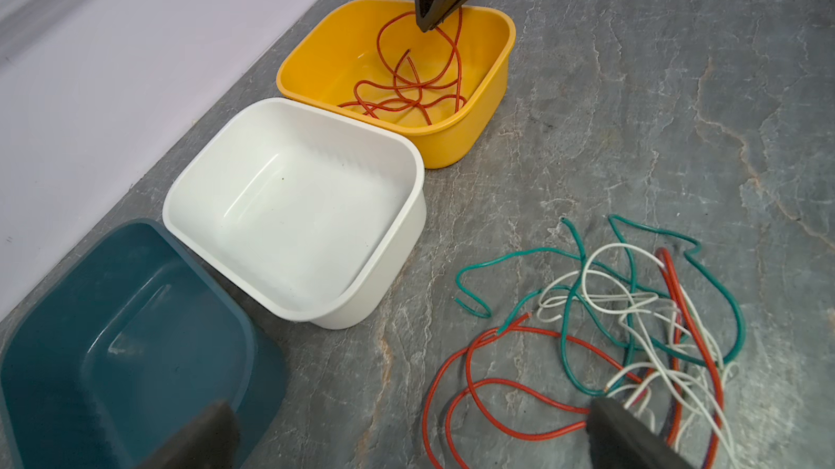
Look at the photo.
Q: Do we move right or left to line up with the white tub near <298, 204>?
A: left
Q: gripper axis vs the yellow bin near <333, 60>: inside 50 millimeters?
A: no
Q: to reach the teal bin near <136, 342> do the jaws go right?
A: no
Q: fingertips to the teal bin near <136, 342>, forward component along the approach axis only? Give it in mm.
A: 202 millimeters
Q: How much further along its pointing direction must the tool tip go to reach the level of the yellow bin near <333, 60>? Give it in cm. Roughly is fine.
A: 43 centimeters
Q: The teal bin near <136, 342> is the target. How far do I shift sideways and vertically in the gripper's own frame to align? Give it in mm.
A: left by 258 millimeters / down by 167 millimeters
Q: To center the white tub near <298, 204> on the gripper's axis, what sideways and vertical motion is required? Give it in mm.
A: left by 109 millimeters / down by 68 millimeters
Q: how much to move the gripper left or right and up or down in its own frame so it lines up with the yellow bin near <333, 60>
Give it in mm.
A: left by 85 millimeters / up by 56 millimeters
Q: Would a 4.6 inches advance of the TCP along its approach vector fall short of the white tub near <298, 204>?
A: yes
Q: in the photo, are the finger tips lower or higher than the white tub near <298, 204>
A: lower
